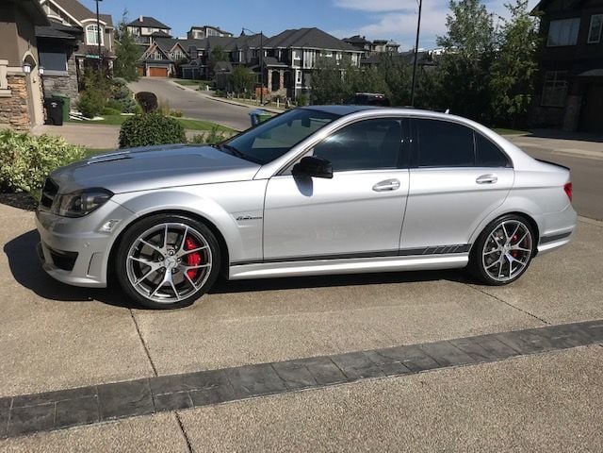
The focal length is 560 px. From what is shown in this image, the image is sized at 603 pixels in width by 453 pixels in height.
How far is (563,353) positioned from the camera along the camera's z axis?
157 inches

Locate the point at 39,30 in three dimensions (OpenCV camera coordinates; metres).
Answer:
(-11.08, -8.25, 23.75)

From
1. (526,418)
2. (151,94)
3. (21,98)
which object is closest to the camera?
(526,418)

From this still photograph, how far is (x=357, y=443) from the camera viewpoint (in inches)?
113

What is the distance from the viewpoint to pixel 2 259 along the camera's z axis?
201 inches

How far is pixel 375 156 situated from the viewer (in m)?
4.78

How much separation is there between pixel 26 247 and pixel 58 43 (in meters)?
22.9

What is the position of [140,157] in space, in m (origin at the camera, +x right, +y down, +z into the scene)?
(-1.36, -0.59, 4.76)

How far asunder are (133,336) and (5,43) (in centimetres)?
1504

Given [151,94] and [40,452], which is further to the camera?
[151,94]

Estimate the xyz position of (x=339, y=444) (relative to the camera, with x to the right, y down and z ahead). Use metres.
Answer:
(0.19, 1.10, 2.85)

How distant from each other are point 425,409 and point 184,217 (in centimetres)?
213

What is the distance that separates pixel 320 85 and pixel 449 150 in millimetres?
44696

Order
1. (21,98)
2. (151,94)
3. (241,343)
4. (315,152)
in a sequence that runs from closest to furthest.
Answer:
(241,343) < (315,152) < (21,98) < (151,94)

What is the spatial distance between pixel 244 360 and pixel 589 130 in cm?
3506

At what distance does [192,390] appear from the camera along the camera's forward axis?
323 centimetres

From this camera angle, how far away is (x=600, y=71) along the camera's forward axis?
3152 cm

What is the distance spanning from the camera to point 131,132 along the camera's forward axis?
902 centimetres

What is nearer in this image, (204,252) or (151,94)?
(204,252)

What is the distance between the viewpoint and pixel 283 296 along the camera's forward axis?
185 inches

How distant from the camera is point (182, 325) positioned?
13.3 feet

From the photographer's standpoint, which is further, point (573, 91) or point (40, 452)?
point (573, 91)

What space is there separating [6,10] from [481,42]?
2902 centimetres
